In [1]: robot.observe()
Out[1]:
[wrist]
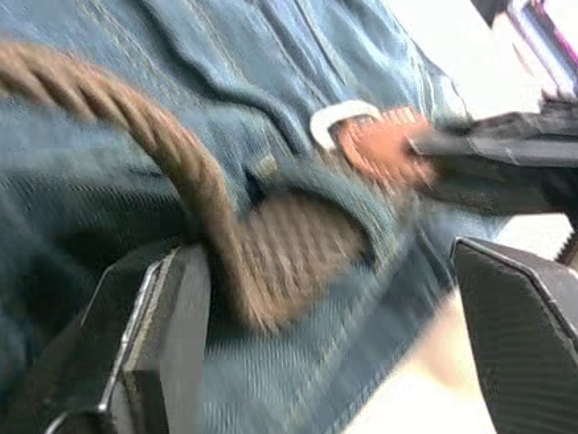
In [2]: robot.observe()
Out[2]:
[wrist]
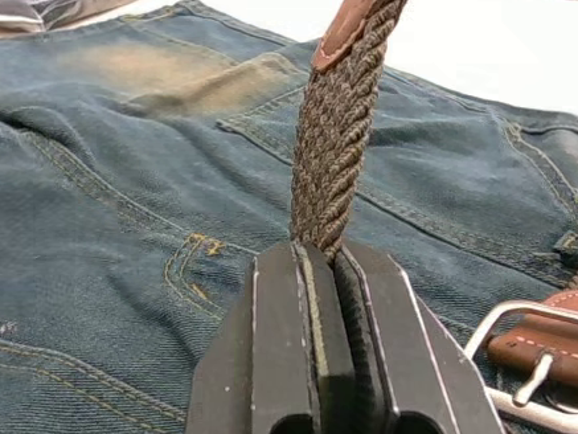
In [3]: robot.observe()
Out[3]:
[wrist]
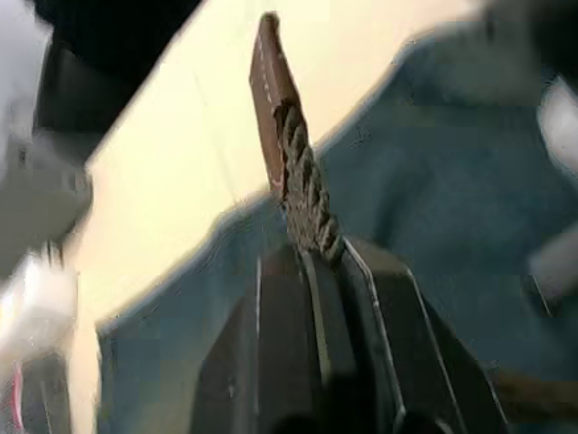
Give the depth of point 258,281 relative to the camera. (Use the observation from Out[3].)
7.4 cm
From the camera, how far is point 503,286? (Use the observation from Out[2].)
21.2 cm
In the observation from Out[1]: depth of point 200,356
8.1 cm
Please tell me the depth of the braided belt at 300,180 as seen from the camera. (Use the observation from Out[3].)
9.4 cm
